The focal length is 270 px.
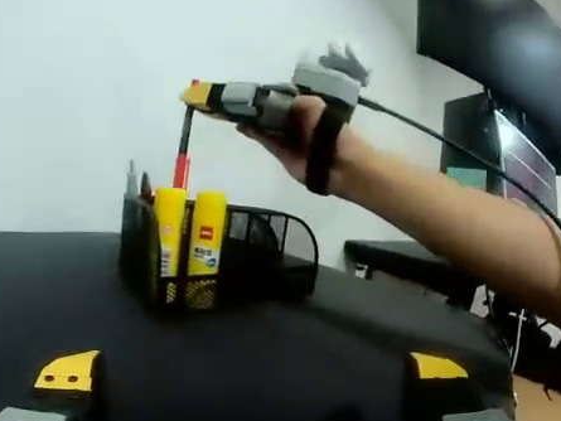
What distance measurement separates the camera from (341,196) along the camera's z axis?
0.24 m

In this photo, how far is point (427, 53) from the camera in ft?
1.16

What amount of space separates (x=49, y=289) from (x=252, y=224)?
0.26 m

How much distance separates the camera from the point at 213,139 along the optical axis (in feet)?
2.12

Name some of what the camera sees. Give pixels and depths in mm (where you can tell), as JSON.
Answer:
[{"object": "low bench", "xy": [404, 256], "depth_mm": 1035}, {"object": "black mesh holder", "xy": [269, 256]}, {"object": "dark screen", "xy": [497, 24]}, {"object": "red pen", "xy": [183, 150]}]

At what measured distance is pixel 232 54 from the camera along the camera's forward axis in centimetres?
64.4

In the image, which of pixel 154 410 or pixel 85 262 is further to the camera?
pixel 85 262

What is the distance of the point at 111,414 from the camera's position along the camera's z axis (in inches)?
3.21

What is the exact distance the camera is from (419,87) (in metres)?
1.62

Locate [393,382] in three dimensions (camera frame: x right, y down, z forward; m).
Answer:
(0.089, 0.124, 0.156)

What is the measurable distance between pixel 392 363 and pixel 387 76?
148.4 cm

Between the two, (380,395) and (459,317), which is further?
(459,317)

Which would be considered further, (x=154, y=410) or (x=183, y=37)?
(x=183, y=37)

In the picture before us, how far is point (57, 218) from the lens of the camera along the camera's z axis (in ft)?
1.30

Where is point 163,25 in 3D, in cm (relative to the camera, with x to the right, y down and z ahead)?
(-26.2, -45.9, 48.7)

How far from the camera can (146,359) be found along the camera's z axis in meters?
0.14

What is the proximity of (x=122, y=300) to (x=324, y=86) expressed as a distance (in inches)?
10.79

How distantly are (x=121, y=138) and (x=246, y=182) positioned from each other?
359 mm
